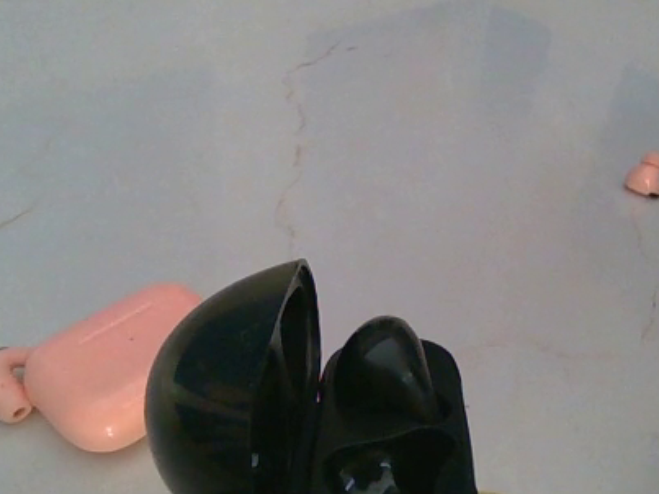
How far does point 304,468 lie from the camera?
0.256ft

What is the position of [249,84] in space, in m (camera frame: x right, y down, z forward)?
(-0.045, -0.092, 0.377)

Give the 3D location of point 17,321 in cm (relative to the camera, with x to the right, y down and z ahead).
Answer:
(-10.8, 2.6, 23.1)

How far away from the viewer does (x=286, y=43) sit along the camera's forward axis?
0.424 m

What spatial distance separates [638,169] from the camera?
31.5 cm

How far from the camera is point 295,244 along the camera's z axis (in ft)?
0.890

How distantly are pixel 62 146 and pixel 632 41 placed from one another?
1.335 feet

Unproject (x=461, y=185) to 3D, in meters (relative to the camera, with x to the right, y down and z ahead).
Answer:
(0.065, -0.030, 0.314)

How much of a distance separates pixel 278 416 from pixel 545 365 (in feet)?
0.577

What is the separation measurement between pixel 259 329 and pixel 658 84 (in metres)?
0.435

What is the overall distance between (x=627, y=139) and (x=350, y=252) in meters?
0.198

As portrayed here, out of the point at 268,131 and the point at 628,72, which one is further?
the point at 628,72

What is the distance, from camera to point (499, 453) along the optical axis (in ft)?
0.649

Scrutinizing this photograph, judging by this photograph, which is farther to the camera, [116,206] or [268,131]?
[268,131]

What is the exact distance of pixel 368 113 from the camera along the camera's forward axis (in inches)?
14.29

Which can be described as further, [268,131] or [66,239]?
[268,131]

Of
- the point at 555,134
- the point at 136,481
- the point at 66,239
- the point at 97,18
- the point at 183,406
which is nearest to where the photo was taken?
the point at 183,406

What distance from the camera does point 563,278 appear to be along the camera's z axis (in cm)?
26.5

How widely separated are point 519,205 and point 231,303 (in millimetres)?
245

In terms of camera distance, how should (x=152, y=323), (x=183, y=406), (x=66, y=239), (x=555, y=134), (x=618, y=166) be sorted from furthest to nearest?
(x=555, y=134)
(x=618, y=166)
(x=66, y=239)
(x=152, y=323)
(x=183, y=406)

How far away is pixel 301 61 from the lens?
16.03 inches

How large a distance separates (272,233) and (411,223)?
0.062 m

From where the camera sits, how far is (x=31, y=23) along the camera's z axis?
41.7 cm
